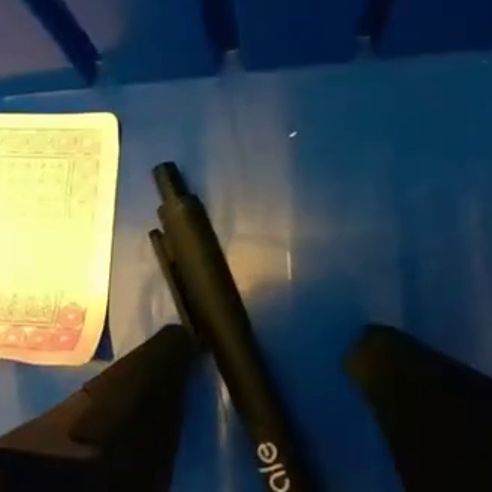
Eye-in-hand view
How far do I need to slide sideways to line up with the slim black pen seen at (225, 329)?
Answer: Left by 1.3cm
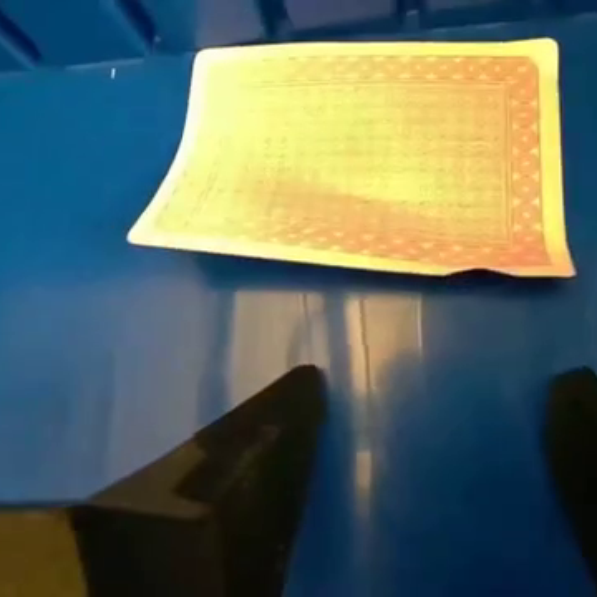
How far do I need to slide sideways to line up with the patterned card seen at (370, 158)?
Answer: Left by 1.3cm
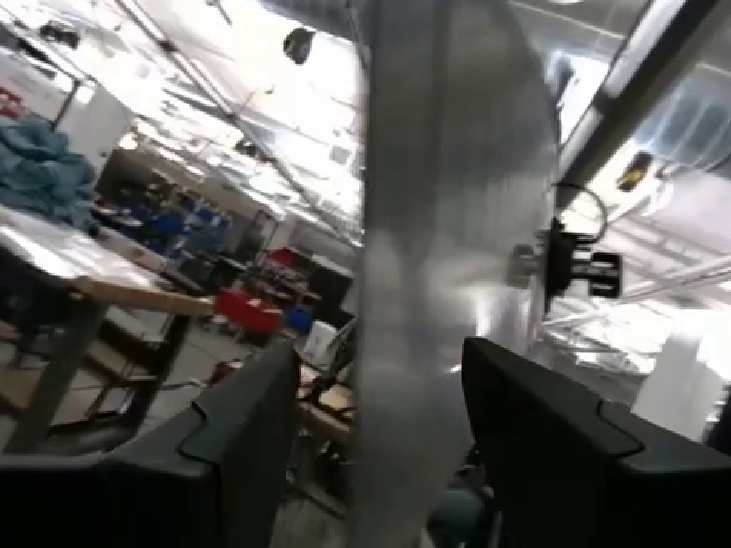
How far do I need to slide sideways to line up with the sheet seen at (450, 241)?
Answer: Right by 1.5cm
